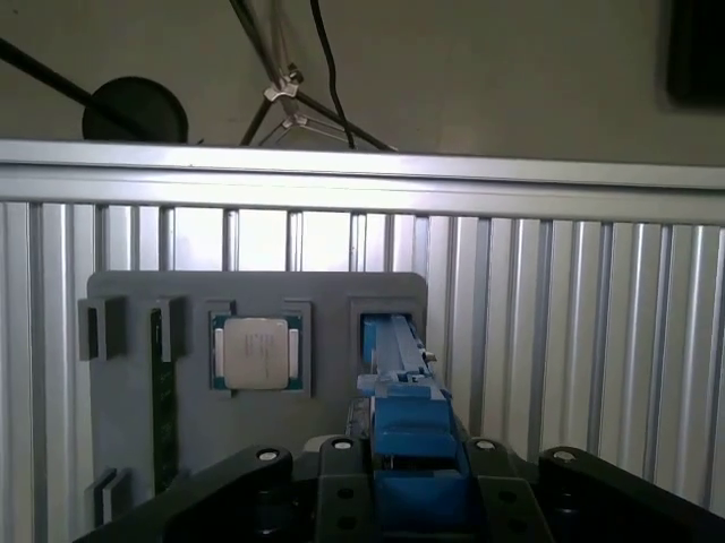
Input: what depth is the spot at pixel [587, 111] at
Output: 113cm.
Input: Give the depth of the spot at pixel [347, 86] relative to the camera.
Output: 109cm.
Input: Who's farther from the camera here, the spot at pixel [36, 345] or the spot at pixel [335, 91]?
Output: The spot at pixel [335, 91].
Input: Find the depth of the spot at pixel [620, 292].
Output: 30cm.
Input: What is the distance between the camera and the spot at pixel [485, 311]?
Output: 29cm.
